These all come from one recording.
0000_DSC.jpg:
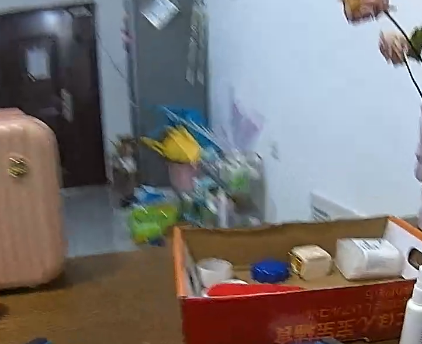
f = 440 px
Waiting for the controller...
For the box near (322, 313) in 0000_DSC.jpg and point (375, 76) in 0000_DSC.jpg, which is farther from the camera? point (375, 76) in 0000_DSC.jpg
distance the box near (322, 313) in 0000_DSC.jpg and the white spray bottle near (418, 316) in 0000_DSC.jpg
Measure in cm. 10 centimetres
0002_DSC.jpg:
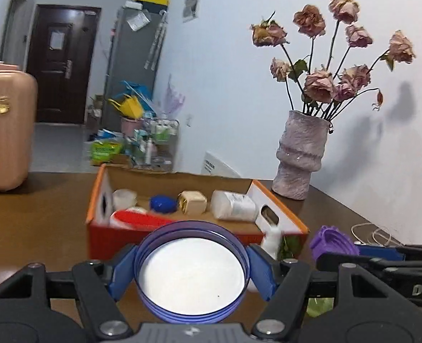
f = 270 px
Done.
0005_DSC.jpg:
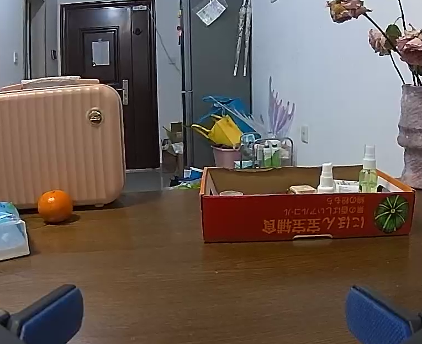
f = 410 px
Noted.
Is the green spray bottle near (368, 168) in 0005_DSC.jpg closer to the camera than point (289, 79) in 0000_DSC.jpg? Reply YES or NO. YES
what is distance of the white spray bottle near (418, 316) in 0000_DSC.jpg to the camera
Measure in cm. 36 centimetres
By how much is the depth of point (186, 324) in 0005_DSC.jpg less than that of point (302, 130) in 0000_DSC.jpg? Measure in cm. 144 centimetres
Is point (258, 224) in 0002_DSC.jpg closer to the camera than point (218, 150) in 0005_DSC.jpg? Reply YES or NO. YES
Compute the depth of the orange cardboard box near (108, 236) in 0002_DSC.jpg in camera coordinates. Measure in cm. 30 centimetres
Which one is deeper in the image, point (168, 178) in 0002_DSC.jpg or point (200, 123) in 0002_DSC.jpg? point (200, 123) in 0002_DSC.jpg
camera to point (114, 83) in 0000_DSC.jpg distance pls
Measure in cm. 472 centimetres
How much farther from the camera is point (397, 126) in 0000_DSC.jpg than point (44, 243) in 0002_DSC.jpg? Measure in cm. 88 centimetres
